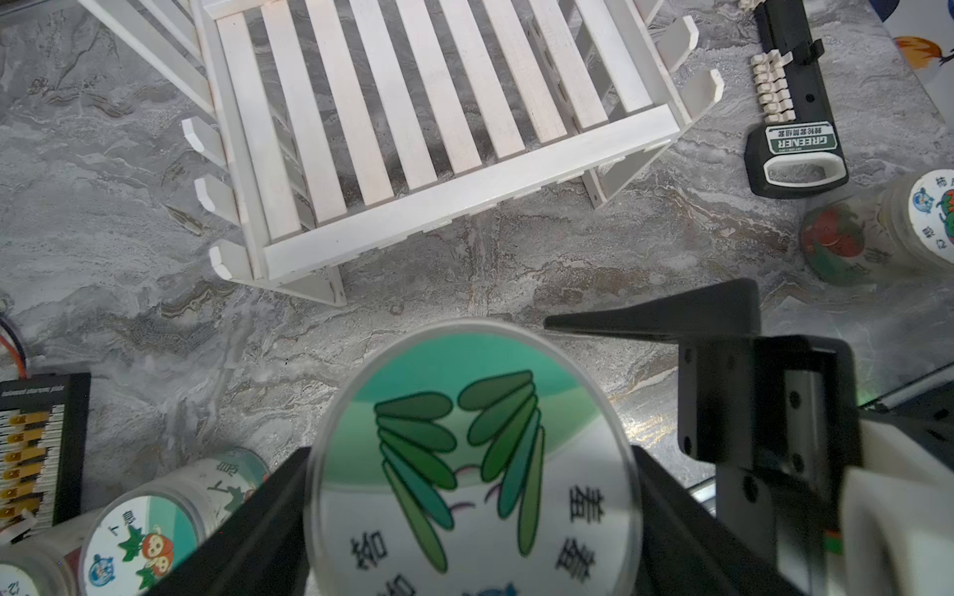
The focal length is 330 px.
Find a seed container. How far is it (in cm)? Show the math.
Pixel: (473, 481)
Endpoints: (309, 457), (633, 457)
Span in the image = 633 - 309 = 324 px
Physical span ≈ 8.2 cm
Distance from the camera = focal length * physical span / span in the image = 330 * 8.2 / 324 = 8.4 cm
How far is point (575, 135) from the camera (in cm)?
22.8
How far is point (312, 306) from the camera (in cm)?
33.6
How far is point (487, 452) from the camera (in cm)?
8.2
